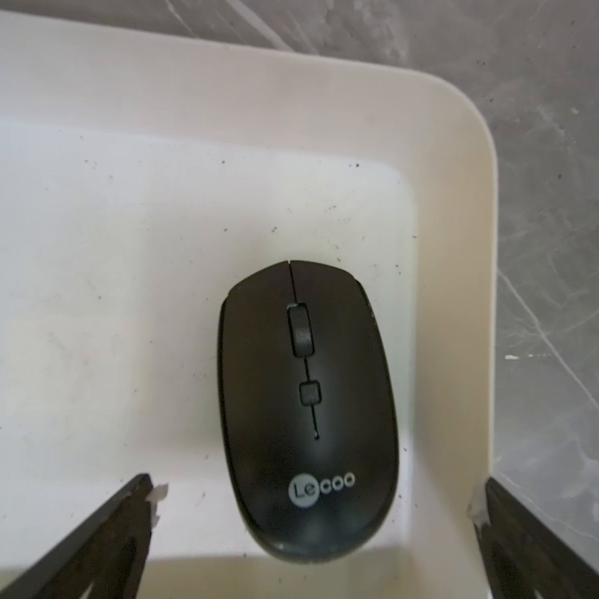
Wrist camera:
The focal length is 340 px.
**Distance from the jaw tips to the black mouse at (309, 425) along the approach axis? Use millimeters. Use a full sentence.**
Ignoring sideways offset, the black mouse at (309, 425) is ahead of the fingertips along the gripper's pointing direction by 14 millimeters.

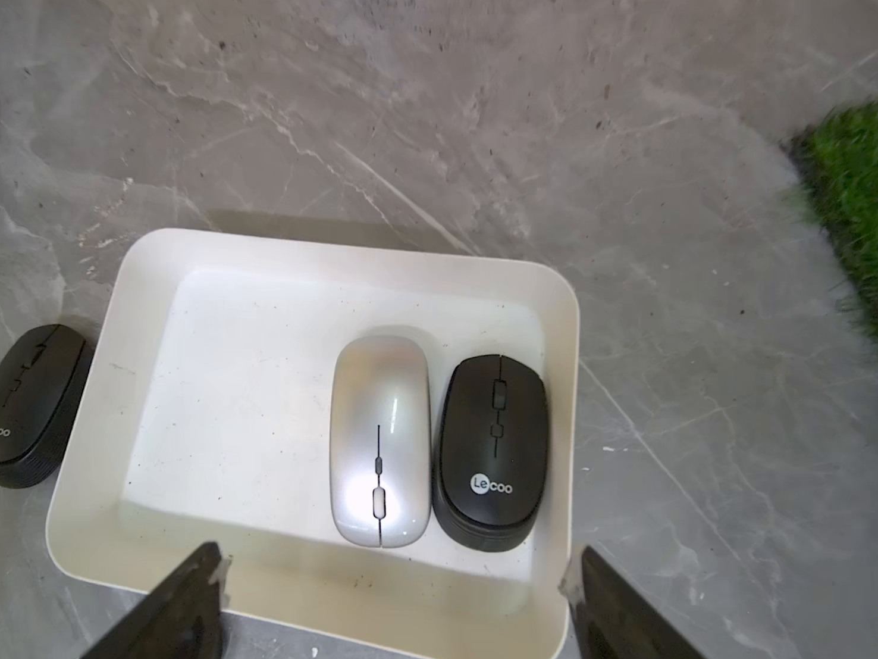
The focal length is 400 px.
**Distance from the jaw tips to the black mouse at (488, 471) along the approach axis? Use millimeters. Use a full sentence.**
Ignoring sideways offset, the black mouse at (488, 471) is ahead of the fingertips along the gripper's pointing direction by 91 millimeters.

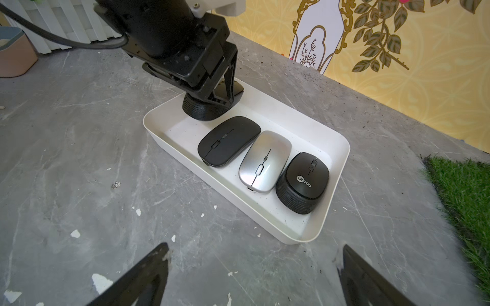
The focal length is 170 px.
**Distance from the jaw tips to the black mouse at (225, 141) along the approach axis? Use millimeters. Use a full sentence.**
Ignoring sideways offset, the black mouse at (225, 141) is ahead of the fingertips along the gripper's pointing direction by 186 millimeters.

